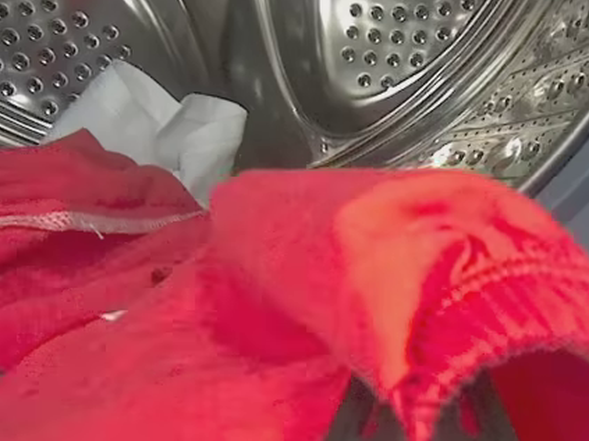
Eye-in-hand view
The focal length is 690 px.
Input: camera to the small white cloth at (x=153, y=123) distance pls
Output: 379 mm
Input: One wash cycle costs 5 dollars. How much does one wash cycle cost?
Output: One wash cycle costs 5 dollars.
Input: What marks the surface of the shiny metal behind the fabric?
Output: Rows of small round holes or dimples
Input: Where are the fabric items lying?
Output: Inside a metal washing machine or dryer drum
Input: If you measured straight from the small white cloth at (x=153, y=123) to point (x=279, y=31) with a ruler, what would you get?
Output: 119 mm
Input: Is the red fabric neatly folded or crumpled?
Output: The red fabric is crumpled and loosely bunched up.
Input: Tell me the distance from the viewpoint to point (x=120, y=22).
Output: 445 mm
